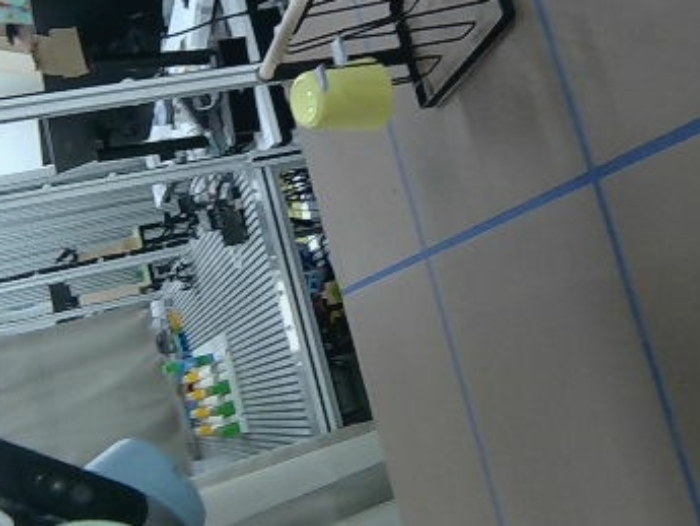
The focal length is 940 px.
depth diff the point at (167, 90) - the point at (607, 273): 73 centimeters
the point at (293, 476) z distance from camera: 199 centimeters
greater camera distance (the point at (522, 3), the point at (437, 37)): the point at (437, 37)
